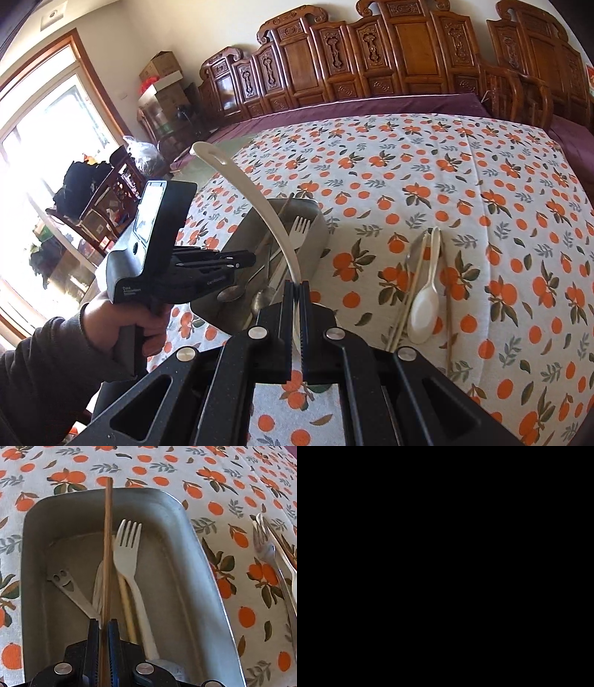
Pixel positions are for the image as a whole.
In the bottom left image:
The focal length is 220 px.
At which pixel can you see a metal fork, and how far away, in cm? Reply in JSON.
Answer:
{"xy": [291, 604], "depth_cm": 21.3}

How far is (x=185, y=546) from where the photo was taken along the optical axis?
177mm

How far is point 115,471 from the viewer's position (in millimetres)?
266

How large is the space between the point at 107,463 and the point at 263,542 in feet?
0.735

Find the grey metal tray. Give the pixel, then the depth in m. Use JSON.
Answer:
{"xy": [208, 578], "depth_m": 0.147}

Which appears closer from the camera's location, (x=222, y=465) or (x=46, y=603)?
(x=46, y=603)

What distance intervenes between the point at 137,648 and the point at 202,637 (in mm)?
88

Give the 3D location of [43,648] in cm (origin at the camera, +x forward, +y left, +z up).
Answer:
(14.0, 7.4, -6.1)

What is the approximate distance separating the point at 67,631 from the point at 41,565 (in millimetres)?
60

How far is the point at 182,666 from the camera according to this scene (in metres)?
0.160

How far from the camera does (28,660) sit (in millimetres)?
104

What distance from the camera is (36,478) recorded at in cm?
23.6

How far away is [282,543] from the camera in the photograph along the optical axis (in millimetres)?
260

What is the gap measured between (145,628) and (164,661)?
29 mm

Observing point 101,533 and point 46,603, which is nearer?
point 46,603

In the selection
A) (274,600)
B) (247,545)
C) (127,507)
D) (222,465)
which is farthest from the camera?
(222,465)

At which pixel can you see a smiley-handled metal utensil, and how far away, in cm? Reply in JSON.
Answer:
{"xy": [69, 587], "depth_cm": 17.3}

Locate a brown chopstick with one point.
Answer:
(107, 543)

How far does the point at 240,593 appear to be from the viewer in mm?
208

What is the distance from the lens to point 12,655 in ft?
0.446

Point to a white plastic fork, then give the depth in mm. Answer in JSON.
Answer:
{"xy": [128, 550], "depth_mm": 190}

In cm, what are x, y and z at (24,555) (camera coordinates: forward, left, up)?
(12.7, 8.0, 0.8)
